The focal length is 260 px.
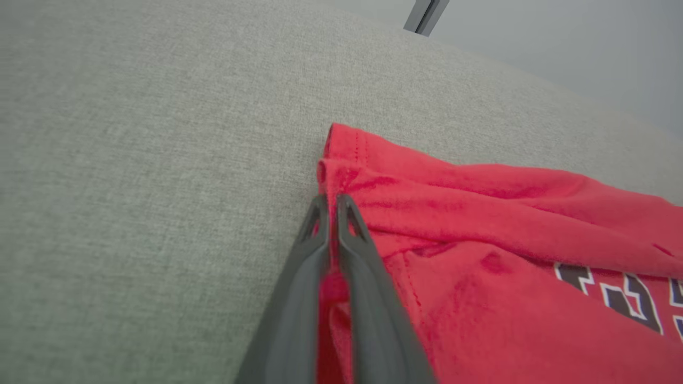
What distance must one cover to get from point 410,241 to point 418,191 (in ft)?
0.09

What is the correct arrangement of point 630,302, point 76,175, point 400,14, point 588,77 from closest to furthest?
point 76,175 → point 630,302 → point 400,14 → point 588,77

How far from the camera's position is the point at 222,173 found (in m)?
0.12

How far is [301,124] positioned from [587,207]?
0.18 meters

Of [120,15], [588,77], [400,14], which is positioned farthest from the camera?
[588,77]

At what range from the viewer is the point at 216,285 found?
10.0 centimetres

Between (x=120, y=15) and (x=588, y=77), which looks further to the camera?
(x=588, y=77)

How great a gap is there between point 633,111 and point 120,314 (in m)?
1.13

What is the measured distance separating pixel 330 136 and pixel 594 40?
0.79 metres

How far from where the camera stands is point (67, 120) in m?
0.12

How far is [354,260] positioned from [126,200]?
0.330ft

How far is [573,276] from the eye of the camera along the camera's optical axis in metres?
0.15

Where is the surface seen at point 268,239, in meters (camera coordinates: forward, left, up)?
(0.114, 0.032, -0.024)

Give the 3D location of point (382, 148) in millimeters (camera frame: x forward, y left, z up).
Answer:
(144, -23, 19)

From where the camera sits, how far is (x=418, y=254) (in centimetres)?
12.1

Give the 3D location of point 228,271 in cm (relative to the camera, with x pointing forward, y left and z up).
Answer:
(10.4, 4.5, -3.5)

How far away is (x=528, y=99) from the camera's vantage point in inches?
10.54

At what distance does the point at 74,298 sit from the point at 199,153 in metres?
0.07

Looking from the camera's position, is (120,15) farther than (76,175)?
Yes

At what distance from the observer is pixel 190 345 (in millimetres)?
89

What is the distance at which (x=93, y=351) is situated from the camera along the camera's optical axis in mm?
81

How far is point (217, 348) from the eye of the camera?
3.55 inches

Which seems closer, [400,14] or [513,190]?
[513,190]
